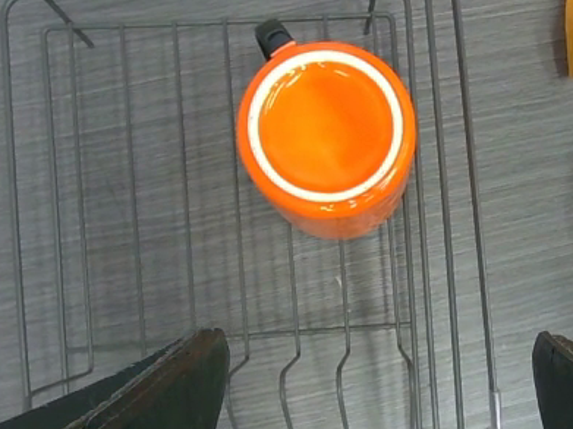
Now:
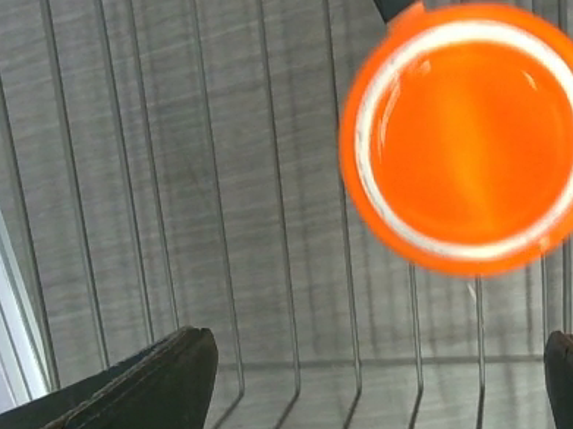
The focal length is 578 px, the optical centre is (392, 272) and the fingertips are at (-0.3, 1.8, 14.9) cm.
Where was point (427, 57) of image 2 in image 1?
[297, 72]
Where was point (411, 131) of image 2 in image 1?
[286, 118]
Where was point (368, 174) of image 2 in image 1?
[257, 146]
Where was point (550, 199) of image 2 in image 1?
[379, 161]
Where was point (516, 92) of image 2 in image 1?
[355, 96]
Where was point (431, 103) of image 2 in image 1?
[300, 101]
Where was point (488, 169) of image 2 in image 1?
[339, 143]
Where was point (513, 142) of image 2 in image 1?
[355, 127]
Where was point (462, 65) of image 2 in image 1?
[320, 78]
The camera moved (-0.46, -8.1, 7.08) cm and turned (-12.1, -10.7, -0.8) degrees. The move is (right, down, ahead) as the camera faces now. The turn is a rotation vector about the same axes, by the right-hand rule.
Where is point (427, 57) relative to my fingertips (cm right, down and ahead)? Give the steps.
Match in image 1: (297, 72)
Lens distortion: small
Corrected for the turn = (297, 72) rotated by (12.1, 10.7, 0.8) degrees = (406, -75)
Shift in y = -75 − 57 = -132 px
Pixels from centre = -75 − 272 = -347 px
Depth = (focal length × move down − pixels from centre × move ahead) / shift = (578 × (-8.1) − (-347) × 7.08) / (-132) = (-4681.8 − (-2456.76)) / (-132) = -2225.04 / (-132) = 16.9 cm
Right of the camera = (x − centre x) × depth / focal length = (427 − 392) × 16.9 / 578 = 1.0 cm
Down from the camera = (y − centre y) × depth / focal length = (57 − 272) × 16.9 / 578 = -6.3 cm
Offset = (right, down, depth) − fingertips = (1.0, -6.3, 16.9) − (-0.3, 1.8, 14.9) = (1.3, -8.1, 2.0) cm
Is that point where the fingertips would close? no
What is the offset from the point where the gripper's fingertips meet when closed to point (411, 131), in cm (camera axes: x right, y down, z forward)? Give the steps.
Match in image 1: (286, 118)
Lens distortion: small
Corrected for the turn = (286, 118) rotated by (12.1, 10.7, 0.8) degrees = (394, -20)
Shift in y = -20 − 131 = -151 px
Pixels from centre = -20 − 272 = -292 px
Depth = (focal length × move down − pixels from centre × move ahead) / shift = (578 × (-8.1) − (-292) × 7.08) / (-151) = (-4681.8 − (-2067.36)) / (-151) = -2614.44 / (-151) = 17.3 cm
Right of the camera = (x − centre x) × depth / focal length = (411 − 392) × 17.3 / 578 = 0.6 cm
Down from the camera = (y − centre y) × depth / focal length = (131 − 272) × 17.3 / 578 = -4.2 cm
Offset = (right, down, depth) − fingertips = (0.6, -4.2, 17.3) − (-0.3, 1.8, 14.9) = (0.9, -6.0, 2.4) cm
Is that point where the fingertips would close? no
